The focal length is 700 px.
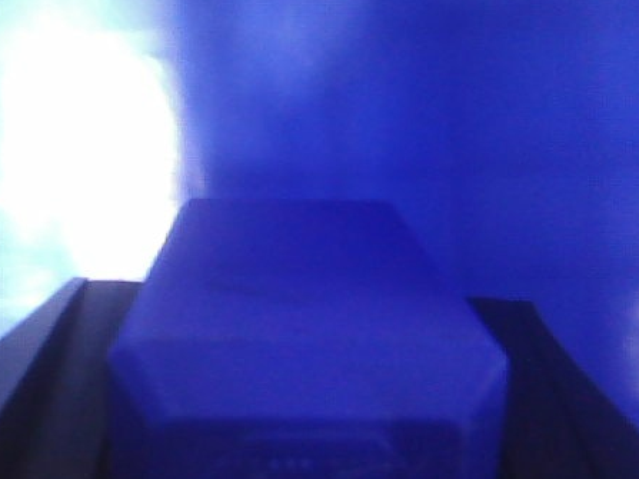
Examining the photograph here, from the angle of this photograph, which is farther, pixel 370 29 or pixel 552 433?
pixel 370 29

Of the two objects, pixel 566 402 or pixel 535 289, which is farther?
pixel 535 289

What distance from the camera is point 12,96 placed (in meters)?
0.171

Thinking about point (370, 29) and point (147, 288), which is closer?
point (147, 288)

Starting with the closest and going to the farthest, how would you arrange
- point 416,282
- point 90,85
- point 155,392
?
point 155,392, point 416,282, point 90,85

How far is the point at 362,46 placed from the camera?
0.176m

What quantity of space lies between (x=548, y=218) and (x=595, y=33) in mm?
48

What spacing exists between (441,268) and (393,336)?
0.112 m

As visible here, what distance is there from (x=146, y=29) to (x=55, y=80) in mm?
26

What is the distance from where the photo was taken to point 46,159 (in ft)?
0.569

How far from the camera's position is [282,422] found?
71mm

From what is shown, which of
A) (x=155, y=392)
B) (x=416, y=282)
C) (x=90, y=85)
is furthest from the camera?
(x=90, y=85)

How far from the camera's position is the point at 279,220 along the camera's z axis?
121 mm

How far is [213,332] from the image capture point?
0.076 meters

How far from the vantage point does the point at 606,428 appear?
8.6cm

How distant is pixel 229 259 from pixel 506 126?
0.108 m

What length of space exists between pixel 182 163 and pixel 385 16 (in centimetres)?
6.3

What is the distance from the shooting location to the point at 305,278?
9.2 centimetres

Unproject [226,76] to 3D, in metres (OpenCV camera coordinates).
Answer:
(-0.023, -0.041, 0.175)

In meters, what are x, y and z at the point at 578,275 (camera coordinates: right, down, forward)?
(0.067, 0.009, 0.187)

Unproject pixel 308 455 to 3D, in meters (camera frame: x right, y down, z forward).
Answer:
(-0.001, 0.021, 0.072)

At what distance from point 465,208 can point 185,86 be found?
7.8cm

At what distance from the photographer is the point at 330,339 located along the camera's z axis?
76mm
